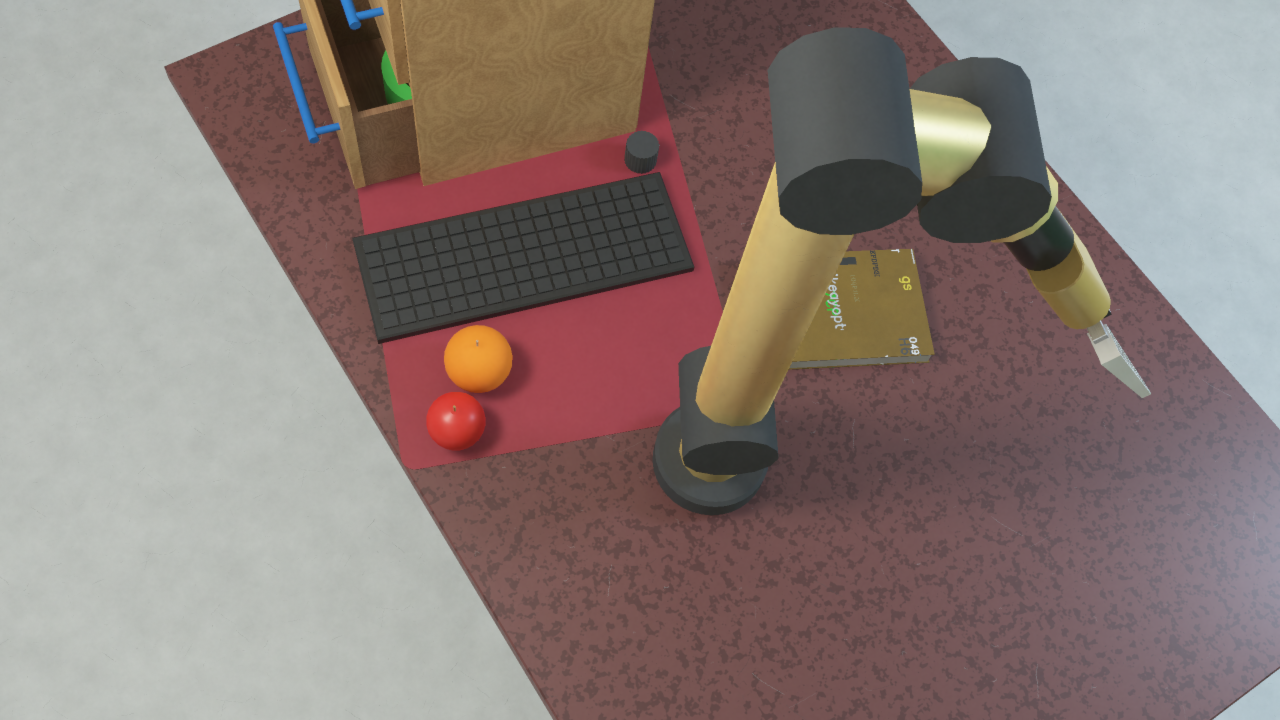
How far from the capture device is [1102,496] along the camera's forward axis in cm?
142.0

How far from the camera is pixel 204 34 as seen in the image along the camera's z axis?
8.548ft

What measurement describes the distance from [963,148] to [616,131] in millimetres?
723

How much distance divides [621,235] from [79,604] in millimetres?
1202

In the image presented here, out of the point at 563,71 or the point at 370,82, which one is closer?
the point at 563,71

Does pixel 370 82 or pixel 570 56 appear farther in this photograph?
pixel 370 82

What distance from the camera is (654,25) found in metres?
1.639

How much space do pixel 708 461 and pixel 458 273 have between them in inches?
14.99

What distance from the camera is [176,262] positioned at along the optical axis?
238.9 cm

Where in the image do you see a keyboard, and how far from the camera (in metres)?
(520, 256), 1.465 metres

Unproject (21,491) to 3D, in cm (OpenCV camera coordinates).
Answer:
(-102.1, 21.7, 218.8)

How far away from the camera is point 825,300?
146.9 cm

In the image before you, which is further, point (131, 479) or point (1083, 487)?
point (131, 479)

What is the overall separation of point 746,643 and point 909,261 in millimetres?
477

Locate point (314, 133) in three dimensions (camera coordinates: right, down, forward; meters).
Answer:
(-0.349, -0.243, 1.421)

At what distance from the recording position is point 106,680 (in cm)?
207.2

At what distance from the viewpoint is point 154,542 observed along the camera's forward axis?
217.0 centimetres

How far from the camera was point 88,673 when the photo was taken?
207.4 centimetres
